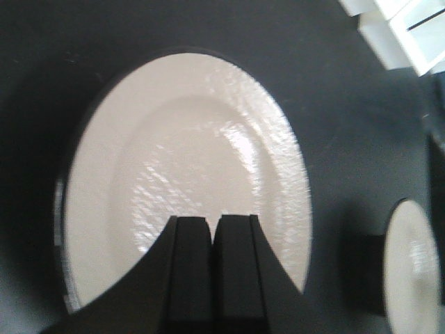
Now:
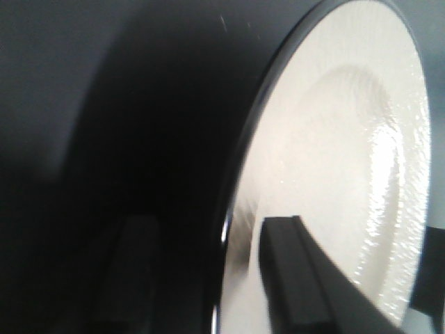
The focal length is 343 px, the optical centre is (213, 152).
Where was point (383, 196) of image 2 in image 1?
[262, 197]
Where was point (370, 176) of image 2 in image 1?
[245, 181]
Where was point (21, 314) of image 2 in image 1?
on the gripper
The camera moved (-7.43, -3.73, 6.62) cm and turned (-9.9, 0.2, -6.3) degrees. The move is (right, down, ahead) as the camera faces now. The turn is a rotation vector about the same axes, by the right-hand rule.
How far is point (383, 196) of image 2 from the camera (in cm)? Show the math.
In image 1: (262, 197)
Lens distortion: small
With the camera's turn undone = (262, 197) rotated by (9.9, -0.2, 6.3) degrees = (258, 143)
Parallax in x = 258 - 383 = -125 px
Pixels from centre = 258 - 213 = 45 px
Depth = (focal length · move right - pixels from centre · move ahead) / parallax = (343 · (-7.43) - 45 · 6.62) / (-125) = (-2548.49 - 297.9) / (-125) = -2846.39 / (-125) = 22.8 cm
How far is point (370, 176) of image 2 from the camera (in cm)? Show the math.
In image 1: (245, 181)
Lens distortion: small
With the camera's turn undone = (245, 181) rotated by (9.9, -0.2, 6.3) degrees = (244, 125)
Parallax in x = 244 - 370 = -126 px
Pixels from centre = 244 - 213 = 31 px
Depth = (focal length · move right - pixels from centre · move ahead) / parallax = (343 · (-7.43) - 31 · 6.62) / (-126) = (-2548.49 - 205.22) / (-126) = -2753.71 / (-126) = 21.9 cm
